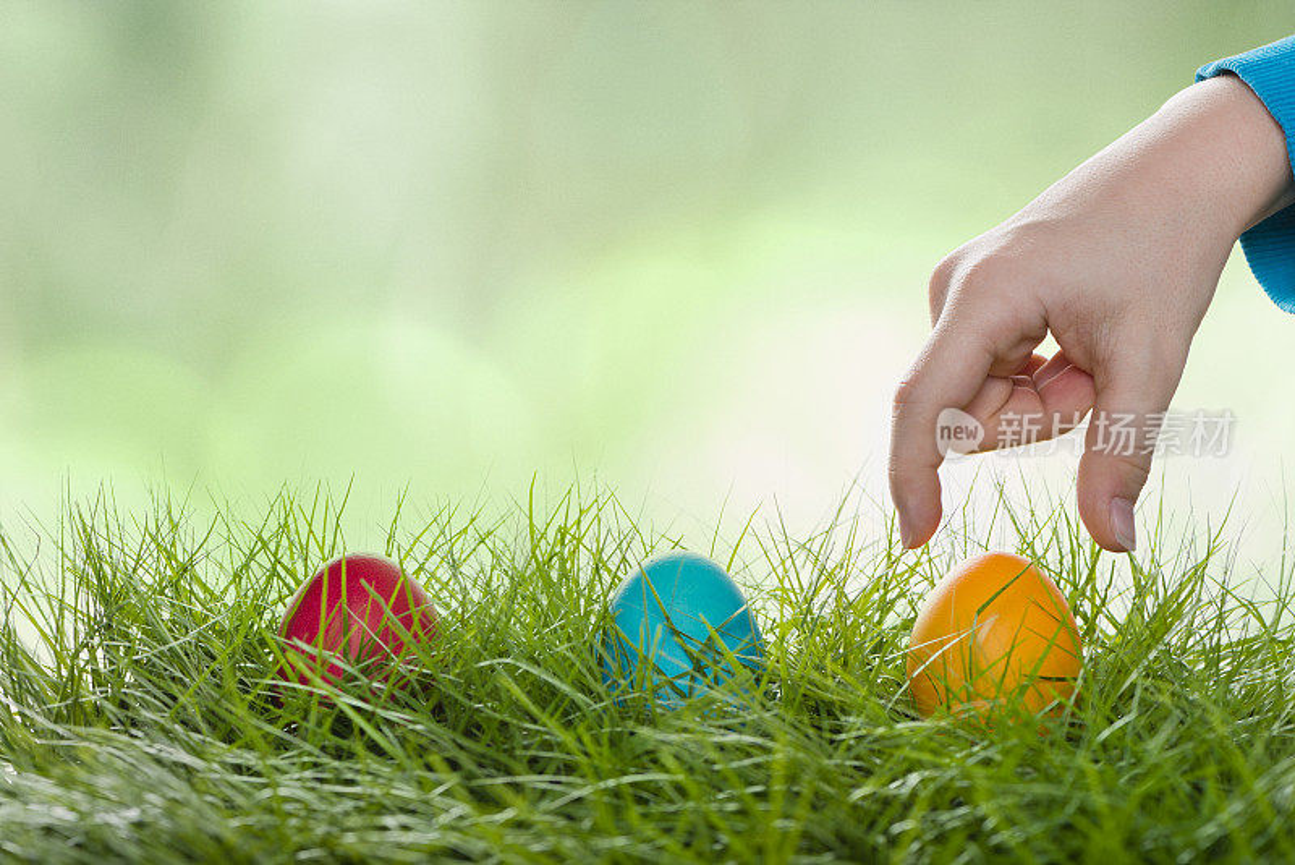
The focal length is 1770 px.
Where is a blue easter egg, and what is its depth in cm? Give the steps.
Pixel: (677, 629)
Edges: (602, 663), (745, 600)
Span in the image = sqrt((745 - 602)**2 + (663 - 600)**2) = 156 px
True span ~ 4.2 cm
Depth = focal length * true span / span in the image = 1770 * 4.2 / 156 = 47.7 cm
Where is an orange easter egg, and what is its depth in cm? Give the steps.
Pixel: (994, 642)
Edges: (908, 676), (1070, 613)
Span in the image = sqrt((1070 - 908)**2 + (676 - 613)**2) = 174 px
True span ~ 4.5 cm
Depth = focal length * true span / span in the image = 1770 * 4.5 / 174 = 45.8 cm
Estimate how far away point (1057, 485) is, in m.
0.576
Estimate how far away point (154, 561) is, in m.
0.548
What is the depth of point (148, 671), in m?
0.486
